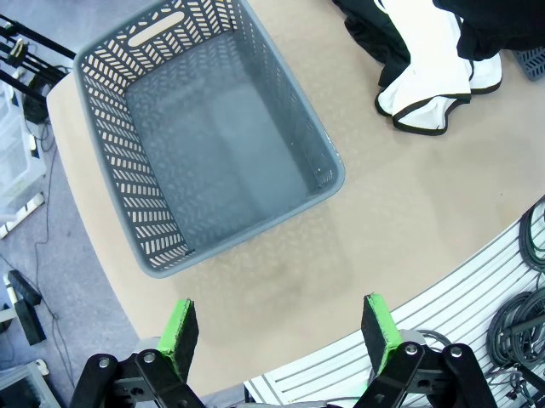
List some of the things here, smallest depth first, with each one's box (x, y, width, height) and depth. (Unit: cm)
1. white and black garment: [376, 0, 126, 135]; 34.3 cm
2. black cloth: [333, 0, 77, 88]; 37.5 cm
3. gray plastic basket: [74, 0, 270, 277]; 41.2 cm
4. coiled black cable: [519, 197, 26, 76]; 49.2 cm
5. coiled black cable: [417, 329, 34, 17]; 51.4 cm
6. white power strip: [0, 193, 45, 47]; 133.8 cm
7. clear plastic bin: [0, 84, 46, 139]; 135.9 cm

